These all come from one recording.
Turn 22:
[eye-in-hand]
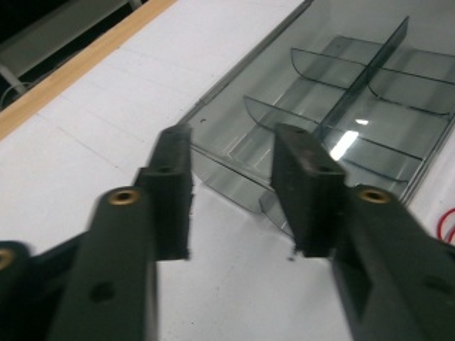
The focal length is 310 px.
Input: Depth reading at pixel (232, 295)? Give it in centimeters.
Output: 16.3 cm
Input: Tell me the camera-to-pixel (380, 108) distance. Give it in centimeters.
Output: 21.4 cm
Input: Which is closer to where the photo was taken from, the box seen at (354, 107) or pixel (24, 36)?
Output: the box seen at (354, 107)
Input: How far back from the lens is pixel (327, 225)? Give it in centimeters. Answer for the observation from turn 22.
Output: 8.2 cm
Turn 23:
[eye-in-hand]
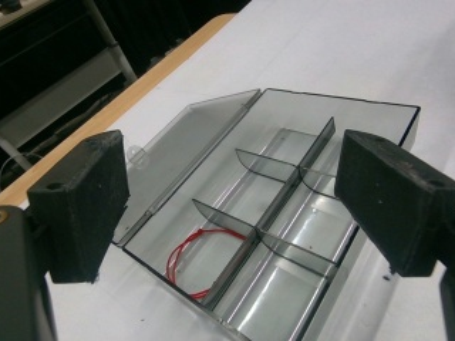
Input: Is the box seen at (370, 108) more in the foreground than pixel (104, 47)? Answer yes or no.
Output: yes
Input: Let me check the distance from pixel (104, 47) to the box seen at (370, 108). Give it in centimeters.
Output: 178.0 cm
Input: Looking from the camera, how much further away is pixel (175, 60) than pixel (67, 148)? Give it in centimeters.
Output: 10.9 cm
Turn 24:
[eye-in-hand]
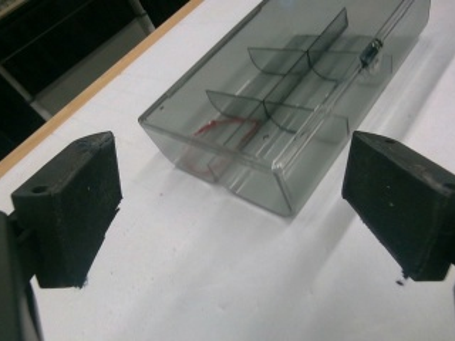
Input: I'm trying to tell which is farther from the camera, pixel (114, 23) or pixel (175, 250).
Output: pixel (114, 23)
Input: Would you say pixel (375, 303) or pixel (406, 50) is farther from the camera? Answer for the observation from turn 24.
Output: pixel (406, 50)
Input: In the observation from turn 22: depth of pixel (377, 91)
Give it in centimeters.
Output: 22.2 cm
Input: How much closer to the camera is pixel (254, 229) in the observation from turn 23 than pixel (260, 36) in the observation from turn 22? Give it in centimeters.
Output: 10.1 cm
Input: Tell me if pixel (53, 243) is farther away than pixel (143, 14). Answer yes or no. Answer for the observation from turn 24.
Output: no
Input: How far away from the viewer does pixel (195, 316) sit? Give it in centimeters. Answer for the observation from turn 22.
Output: 16.1 cm
